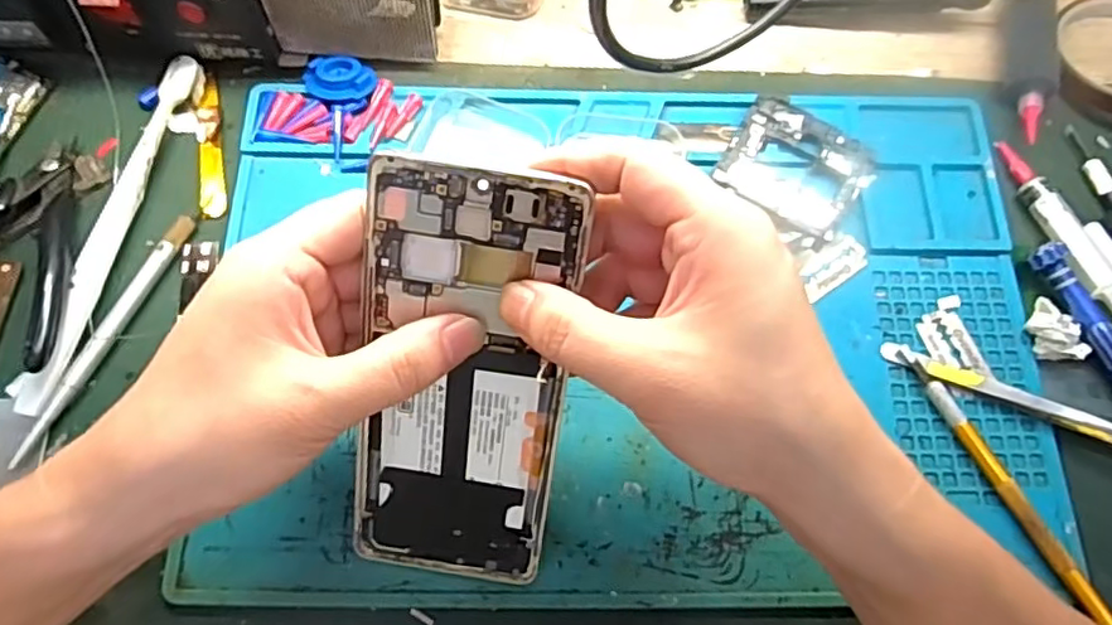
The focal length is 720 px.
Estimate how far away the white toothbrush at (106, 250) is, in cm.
34.0
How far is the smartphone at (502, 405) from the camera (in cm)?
26.3
